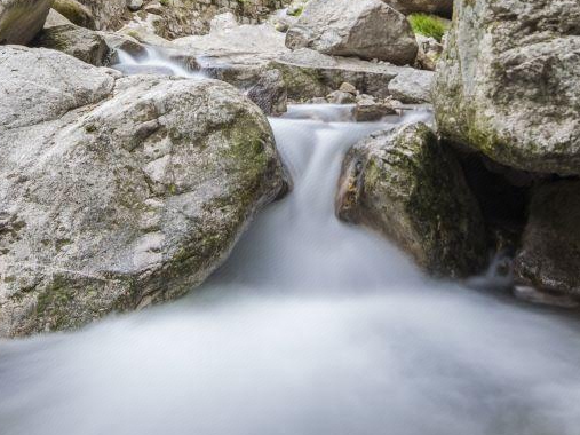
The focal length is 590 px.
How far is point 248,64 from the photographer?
367 inches

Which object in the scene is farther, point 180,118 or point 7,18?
point 7,18

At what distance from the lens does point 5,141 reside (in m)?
4.39

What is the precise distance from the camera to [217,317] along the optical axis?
410 centimetres

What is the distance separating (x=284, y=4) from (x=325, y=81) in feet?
33.2

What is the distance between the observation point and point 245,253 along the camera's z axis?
492 cm

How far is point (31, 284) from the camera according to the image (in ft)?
12.5

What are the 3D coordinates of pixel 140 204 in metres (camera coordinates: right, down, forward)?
(-1.05, -0.08, 4.19)

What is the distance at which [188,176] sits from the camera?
14.4 feet

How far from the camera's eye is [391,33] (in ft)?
35.7

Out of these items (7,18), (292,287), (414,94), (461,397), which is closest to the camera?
(461,397)

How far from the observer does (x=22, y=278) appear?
12.6ft

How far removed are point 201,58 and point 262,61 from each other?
0.98 meters

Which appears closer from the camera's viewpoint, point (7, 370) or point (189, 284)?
point (7, 370)

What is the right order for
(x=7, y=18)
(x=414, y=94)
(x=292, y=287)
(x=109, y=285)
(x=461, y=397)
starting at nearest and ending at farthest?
1. (x=461, y=397)
2. (x=109, y=285)
3. (x=292, y=287)
4. (x=7, y=18)
5. (x=414, y=94)

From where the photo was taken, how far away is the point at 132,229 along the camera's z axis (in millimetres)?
4102

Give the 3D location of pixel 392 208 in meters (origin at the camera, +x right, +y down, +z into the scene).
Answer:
(0.85, -0.05, 4.87)

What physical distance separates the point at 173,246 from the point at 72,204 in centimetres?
73

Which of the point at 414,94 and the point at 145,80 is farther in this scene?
the point at 414,94

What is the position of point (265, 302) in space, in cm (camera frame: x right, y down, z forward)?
(-18, 66, 446)

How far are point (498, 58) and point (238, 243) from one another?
2.43 m

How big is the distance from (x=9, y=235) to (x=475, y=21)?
11.0 feet

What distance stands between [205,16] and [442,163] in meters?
12.4
